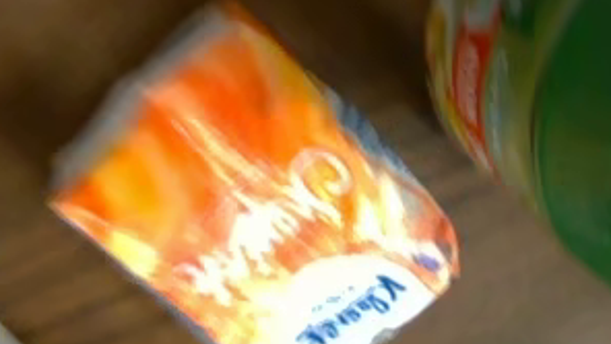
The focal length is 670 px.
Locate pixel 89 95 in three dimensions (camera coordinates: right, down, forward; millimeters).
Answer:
(-47, -16, 150)

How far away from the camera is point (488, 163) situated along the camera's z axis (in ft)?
0.420

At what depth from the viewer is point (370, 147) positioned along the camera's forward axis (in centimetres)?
14.1

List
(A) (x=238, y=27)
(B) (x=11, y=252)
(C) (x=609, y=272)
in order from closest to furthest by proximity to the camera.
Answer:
(C) (x=609, y=272) → (A) (x=238, y=27) → (B) (x=11, y=252)

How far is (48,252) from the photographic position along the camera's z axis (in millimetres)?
161

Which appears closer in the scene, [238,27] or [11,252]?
[238,27]

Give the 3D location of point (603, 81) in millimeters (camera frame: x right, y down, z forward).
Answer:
(37, -11, 82)

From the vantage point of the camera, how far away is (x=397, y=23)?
152mm

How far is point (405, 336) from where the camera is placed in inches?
7.08

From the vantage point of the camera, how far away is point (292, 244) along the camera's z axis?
138 millimetres

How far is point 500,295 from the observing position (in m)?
0.179

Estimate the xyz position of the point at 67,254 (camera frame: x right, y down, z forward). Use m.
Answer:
(-0.056, 0.020, 0.161)

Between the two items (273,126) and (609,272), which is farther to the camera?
(273,126)

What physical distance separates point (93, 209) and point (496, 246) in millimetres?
101

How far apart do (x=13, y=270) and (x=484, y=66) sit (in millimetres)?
118

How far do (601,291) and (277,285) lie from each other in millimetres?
99

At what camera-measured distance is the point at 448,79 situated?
5.22 inches

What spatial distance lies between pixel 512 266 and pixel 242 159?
8.6 cm

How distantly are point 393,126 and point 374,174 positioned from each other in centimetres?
2.4

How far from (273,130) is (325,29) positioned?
0.032m

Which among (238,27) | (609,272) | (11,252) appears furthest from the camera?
(11,252)

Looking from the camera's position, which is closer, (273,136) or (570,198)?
(570,198)

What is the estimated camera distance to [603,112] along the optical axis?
0.265 ft
